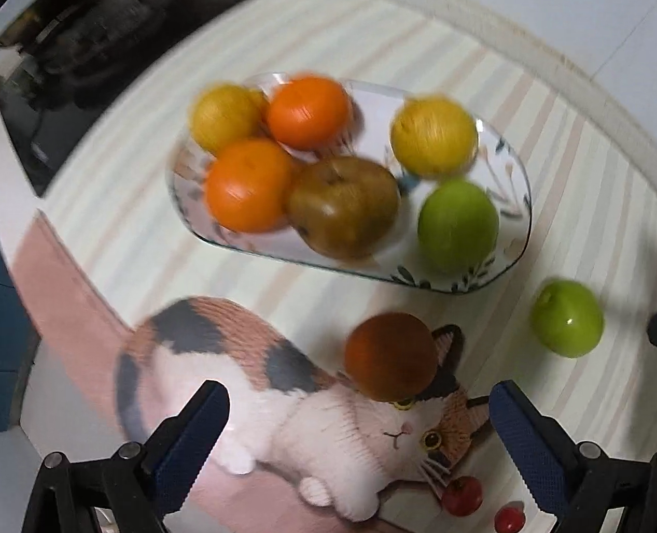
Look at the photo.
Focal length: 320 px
What's the distance to the point at [376, 426] from the camera position? Reply in plain English. -> From the look of it, the point at [376, 426] is 7.8 inches from the camera.
What's the camera's distance to the point at [247, 265]? Reply in plain English. -> The range from the camera to the point at [247, 265] is 8.9 inches.
Under 20 inches from the camera, the point at [388, 496]? Return a boolean. -> true
closer one? the point at [417, 36] / the point at [367, 353]
Reply in plain English. -> Between the point at [417, 36] and the point at [367, 353], the one closer to the camera is the point at [367, 353].
